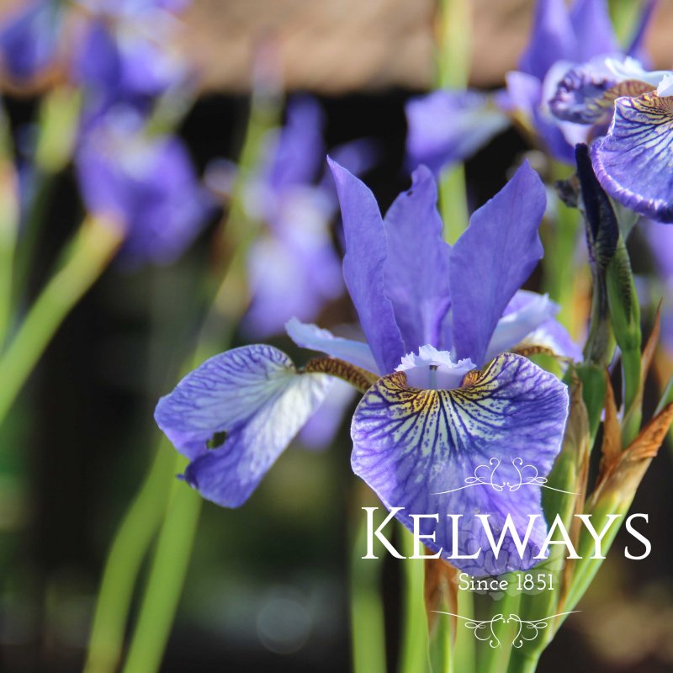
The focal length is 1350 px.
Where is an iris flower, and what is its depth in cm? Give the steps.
Position in the image: (407, 374)
Endpoints: (192, 485), (548, 300)
Size in pixels = √((548 − 192)² + (485 − 300)²) = 401 px
True size ≈ 7.9 cm
Depth = focal length × true size / size in pixels = 1350 × 7.9 / 401 = 26.6 cm
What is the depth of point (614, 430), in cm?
25.5
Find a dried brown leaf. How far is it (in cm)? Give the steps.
Position in the image: (440, 590)
Endpoints: (439, 559), (452, 632)
Size in pixels = √((452 − 439)² + (632 − 559)²) = 74 px
True size ≈ 1.4 cm
Depth = focal length × true size / size in pixels = 1350 × 1.4 / 74 = 25.5 cm
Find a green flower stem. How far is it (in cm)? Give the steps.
Position in the image: (563, 257)
Endpoints: (561, 164), (563, 324)
Size in pixels = √((563 − 561)² + (324 − 164)²) = 160 px
True size ≈ 4.2 cm
Depth = focal length × true size / size in pixels = 1350 × 4.2 / 160 = 35.4 cm
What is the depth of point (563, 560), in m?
0.251
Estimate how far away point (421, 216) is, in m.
0.291
